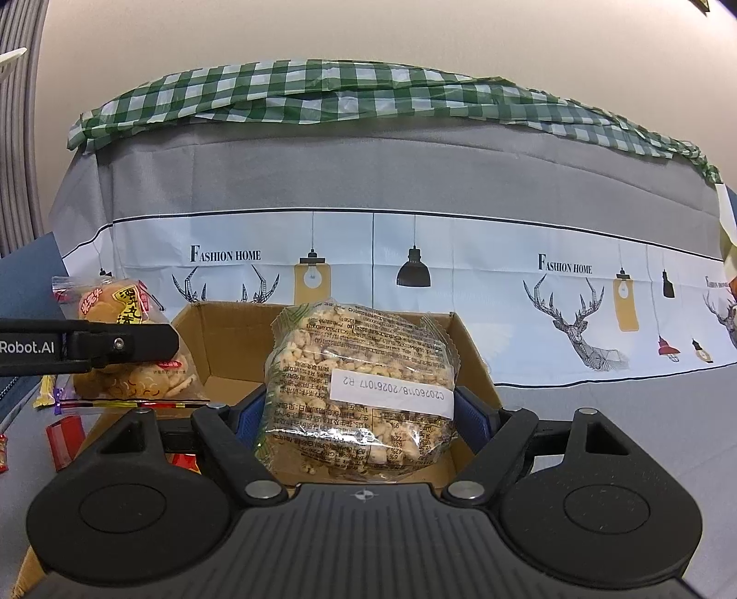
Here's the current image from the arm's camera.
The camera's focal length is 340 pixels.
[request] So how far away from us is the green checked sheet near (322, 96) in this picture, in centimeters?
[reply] Estimated at 48.9 cm.
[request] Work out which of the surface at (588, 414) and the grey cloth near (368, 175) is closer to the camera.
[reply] The surface at (588, 414) is nearer the lens.
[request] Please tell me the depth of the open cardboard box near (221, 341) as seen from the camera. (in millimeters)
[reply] Roughly 356 mm.
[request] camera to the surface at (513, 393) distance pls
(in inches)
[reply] 16.8 in from the camera.
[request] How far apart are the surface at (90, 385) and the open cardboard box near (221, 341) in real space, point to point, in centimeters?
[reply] That's roughly 21.8 cm.
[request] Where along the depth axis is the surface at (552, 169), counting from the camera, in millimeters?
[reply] That's 544 mm.
